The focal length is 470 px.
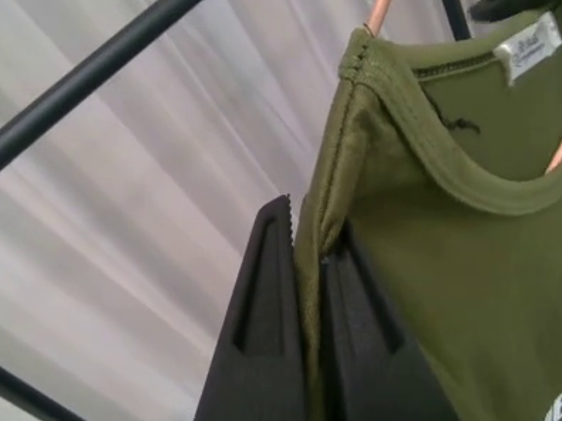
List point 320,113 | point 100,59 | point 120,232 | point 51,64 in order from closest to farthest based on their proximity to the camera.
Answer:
point 100,59, point 51,64, point 120,232, point 320,113

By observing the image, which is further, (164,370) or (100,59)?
(164,370)

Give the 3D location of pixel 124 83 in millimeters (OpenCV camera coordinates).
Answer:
(-364, -296, 1067)

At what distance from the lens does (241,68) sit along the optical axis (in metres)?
1.244

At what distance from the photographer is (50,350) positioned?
3.674ft

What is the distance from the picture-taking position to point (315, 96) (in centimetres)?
141.0

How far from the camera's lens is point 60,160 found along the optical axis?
1027mm

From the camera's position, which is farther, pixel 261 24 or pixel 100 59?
pixel 261 24

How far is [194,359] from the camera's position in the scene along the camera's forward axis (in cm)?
137.5

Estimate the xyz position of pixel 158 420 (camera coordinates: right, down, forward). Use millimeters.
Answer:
(-370, 637, 1359)

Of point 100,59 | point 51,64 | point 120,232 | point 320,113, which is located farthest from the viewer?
point 320,113

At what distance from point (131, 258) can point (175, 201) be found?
189 mm

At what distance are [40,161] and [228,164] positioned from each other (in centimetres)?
48.4

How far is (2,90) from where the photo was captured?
2.969 feet

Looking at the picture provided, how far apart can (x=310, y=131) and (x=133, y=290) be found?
694 millimetres

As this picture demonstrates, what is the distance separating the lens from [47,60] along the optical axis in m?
0.947

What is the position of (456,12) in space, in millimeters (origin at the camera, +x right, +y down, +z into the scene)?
(245, -278, 665)

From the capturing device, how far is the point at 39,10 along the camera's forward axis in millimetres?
916

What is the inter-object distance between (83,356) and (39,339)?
129 mm

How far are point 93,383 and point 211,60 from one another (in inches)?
36.12

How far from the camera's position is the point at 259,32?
1.253 metres

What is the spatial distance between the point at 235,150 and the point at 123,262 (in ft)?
1.412

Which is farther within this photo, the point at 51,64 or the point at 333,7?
the point at 333,7
